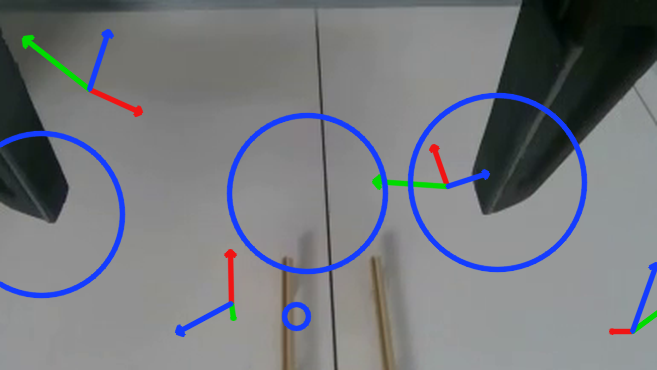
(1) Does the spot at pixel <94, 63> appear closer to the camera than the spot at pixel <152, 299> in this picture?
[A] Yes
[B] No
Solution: B
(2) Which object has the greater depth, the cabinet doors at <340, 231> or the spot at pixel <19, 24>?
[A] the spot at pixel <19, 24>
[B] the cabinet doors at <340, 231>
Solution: A
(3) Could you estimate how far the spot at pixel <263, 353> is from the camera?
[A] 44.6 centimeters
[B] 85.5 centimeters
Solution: A
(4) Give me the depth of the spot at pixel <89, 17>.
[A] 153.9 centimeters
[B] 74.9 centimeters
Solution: B
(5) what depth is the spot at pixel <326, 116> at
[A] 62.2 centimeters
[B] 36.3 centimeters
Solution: A
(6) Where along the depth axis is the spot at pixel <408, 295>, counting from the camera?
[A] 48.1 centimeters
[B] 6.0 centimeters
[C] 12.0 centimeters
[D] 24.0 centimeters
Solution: A
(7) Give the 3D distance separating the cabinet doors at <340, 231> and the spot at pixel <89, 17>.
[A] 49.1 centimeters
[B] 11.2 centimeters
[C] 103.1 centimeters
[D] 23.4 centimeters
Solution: A
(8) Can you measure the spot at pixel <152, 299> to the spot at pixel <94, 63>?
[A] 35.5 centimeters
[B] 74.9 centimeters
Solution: A
